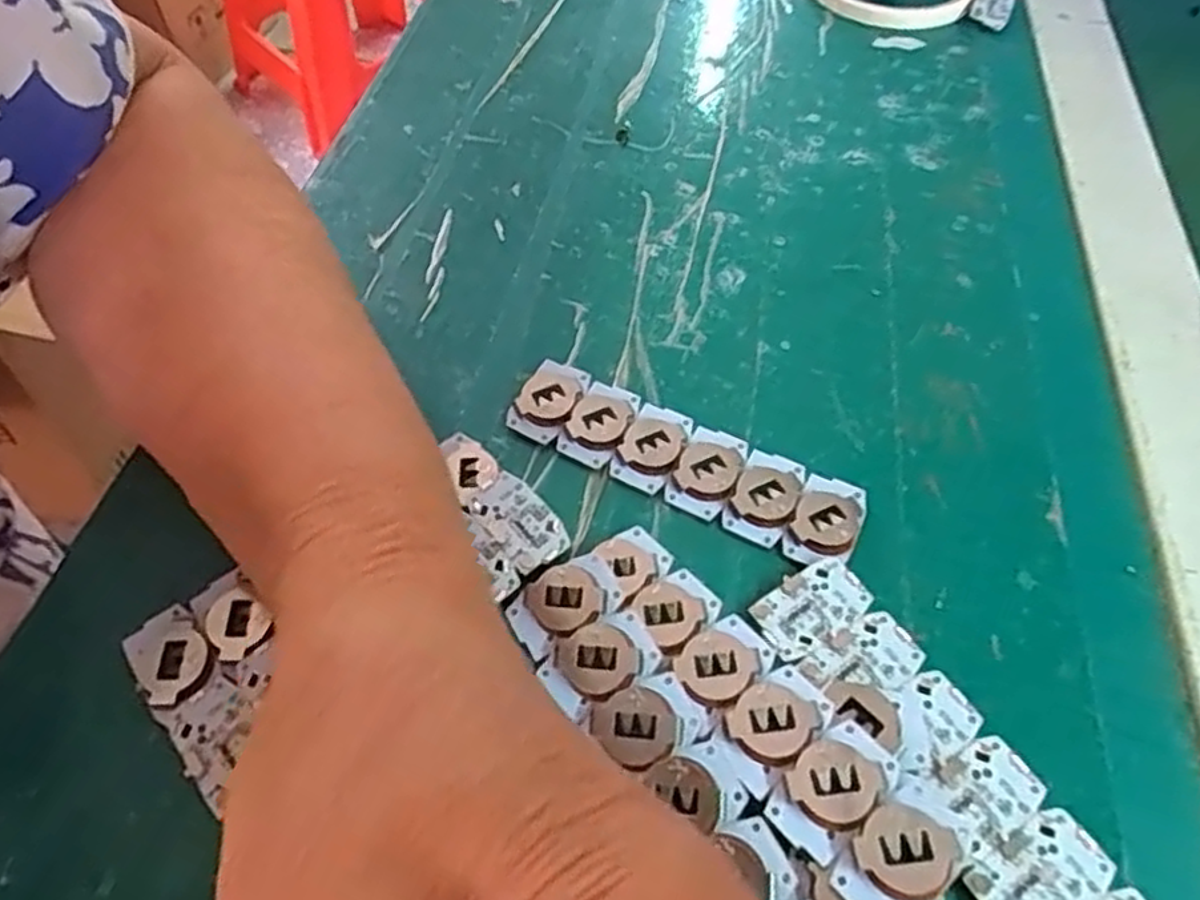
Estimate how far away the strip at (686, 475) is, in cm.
26.4
